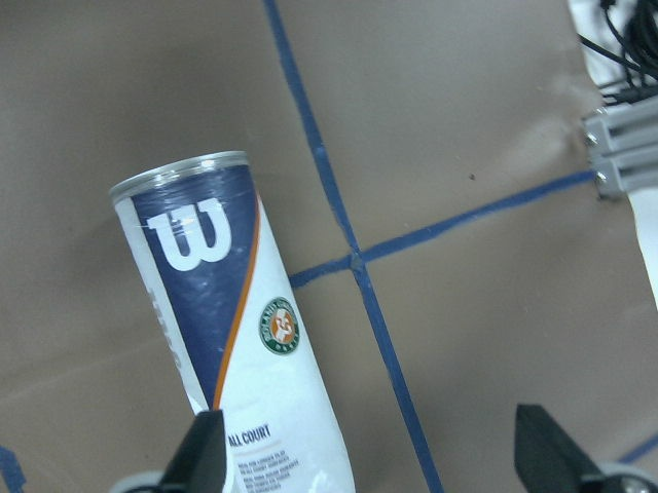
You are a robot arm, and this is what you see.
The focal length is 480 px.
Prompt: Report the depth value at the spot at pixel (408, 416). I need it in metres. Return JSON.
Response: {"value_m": 0.349}

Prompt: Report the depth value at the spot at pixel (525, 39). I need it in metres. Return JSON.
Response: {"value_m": 0.387}

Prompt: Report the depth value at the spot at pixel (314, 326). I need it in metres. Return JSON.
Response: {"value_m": 0.333}

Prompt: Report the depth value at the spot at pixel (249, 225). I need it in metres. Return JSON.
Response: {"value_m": 0.257}

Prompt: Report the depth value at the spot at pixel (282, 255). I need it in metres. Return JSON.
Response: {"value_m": 0.328}

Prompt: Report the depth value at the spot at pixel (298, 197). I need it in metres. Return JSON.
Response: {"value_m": 0.333}

